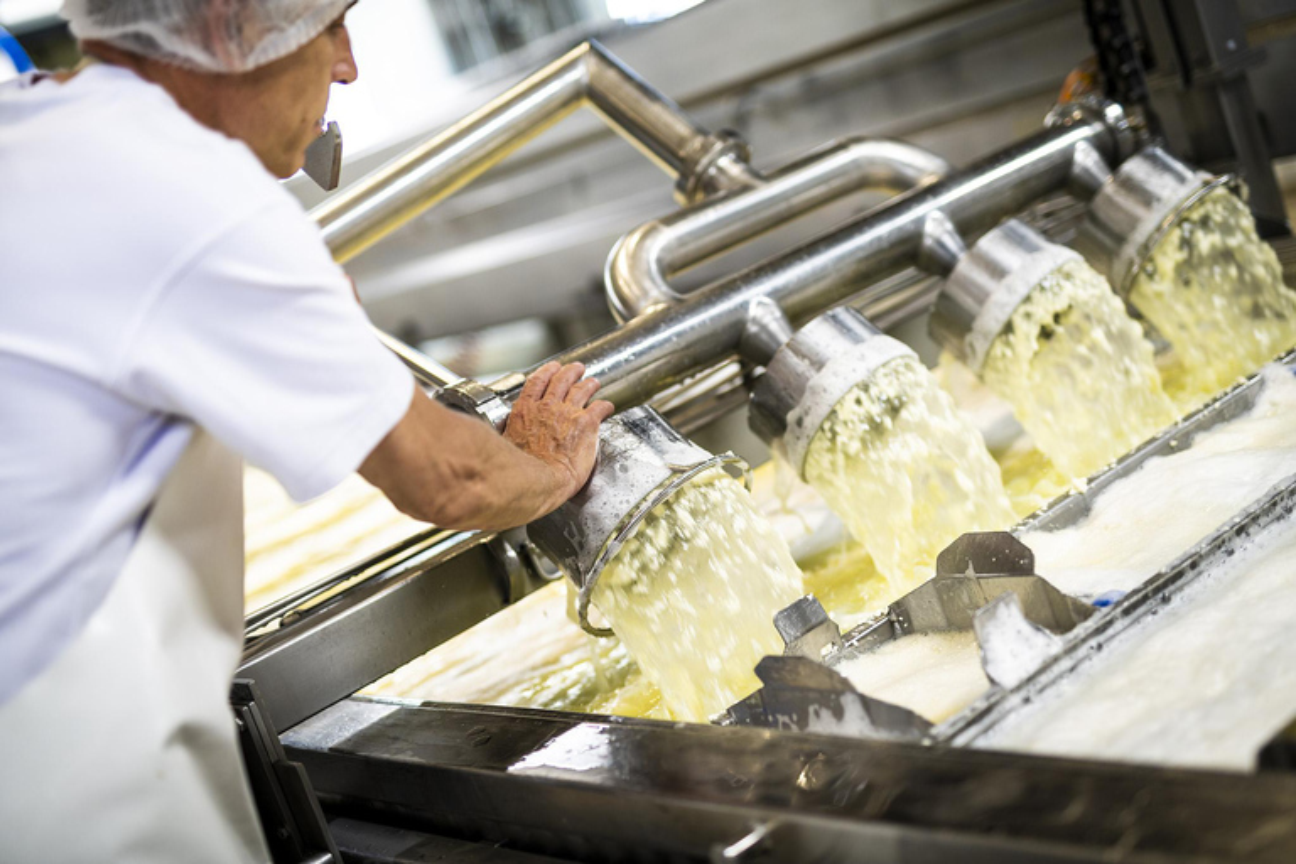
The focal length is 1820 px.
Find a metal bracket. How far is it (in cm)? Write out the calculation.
Position in the image: (820, 704)
Endpoints: (738, 702), (930, 728)
Size in pixels = √((930 - 738)² + (728 - 702)²) = 194 px
Real size ≈ 22.1 cm
Depth = focal length × real size / size in pixels = 1820 × 22.1 / 194 = 207.3 cm
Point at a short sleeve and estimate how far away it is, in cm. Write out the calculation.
Position in the image: (270, 353)
Endpoints: (179, 269), (368, 451)
Size in pixels = √((368 - 179)² + (451 - 269)²) = 262 px
Real size ≈ 27.9 cm
Depth = focal length × real size / size in pixels = 1820 × 27.9 / 262 = 193.8 cm
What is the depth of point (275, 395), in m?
1.942
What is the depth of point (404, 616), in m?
2.723
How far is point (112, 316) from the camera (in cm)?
192.2
